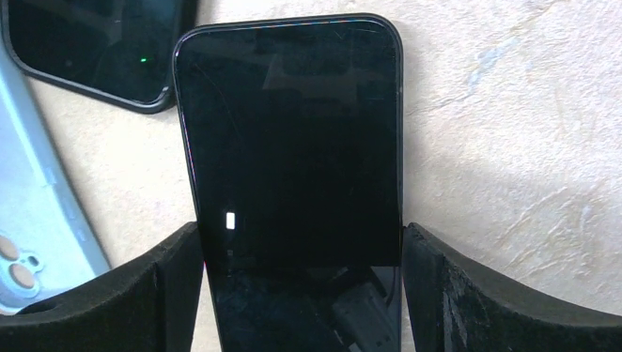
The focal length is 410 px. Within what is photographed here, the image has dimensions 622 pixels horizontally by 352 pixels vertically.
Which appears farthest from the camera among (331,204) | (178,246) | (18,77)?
(18,77)

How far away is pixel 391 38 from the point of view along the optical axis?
4.78 inches

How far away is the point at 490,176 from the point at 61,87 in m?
0.165

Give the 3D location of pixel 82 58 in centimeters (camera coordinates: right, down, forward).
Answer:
(-8.6, -4.4, 15.2)

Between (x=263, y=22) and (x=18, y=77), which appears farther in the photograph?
(x=18, y=77)

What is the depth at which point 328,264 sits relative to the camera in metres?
0.144

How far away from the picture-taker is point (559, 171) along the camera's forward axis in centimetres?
13.7

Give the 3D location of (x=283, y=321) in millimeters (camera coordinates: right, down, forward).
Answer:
(-10, 55, 151)

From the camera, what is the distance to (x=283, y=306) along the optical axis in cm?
14.9

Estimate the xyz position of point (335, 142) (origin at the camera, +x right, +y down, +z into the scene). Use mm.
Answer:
(8, -11, 131)

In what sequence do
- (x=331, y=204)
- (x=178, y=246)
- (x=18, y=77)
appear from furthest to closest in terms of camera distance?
(x=18, y=77) > (x=331, y=204) > (x=178, y=246)

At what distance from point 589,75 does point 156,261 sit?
0.138 metres

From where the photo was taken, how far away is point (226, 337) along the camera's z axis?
15.4cm

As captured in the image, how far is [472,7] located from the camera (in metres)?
0.128

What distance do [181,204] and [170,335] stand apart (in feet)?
0.259

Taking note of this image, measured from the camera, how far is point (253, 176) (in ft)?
0.441

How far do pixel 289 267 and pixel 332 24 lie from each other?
0.267ft

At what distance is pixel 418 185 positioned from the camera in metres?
0.150

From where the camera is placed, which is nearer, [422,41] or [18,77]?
[422,41]

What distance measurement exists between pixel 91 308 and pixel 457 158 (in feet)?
0.392

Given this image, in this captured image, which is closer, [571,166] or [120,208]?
[571,166]

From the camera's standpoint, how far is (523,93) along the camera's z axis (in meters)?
0.132

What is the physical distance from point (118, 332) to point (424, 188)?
0.110m
